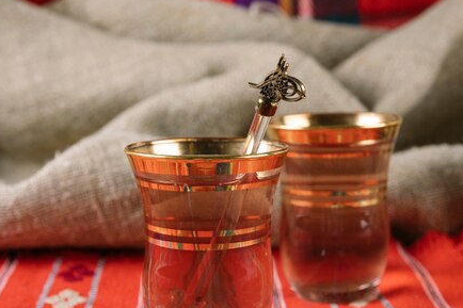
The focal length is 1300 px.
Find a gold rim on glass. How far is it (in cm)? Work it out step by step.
Location: (197, 142)
Opposite edges: (125, 148), (287, 148)
Size in pixels = 287 - 125 = 162 px
Real size ~ 6.5 cm
Depth = focal length * real size / size in pixels = 1300 * 6.5 / 162 = 52.2 cm
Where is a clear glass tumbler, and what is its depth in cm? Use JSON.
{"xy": [206, 245], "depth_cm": 49.5}
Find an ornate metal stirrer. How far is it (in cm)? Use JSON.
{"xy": [234, 206], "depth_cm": 49.4}
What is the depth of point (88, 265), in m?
0.676
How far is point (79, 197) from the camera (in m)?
0.669
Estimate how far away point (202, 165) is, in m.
0.481
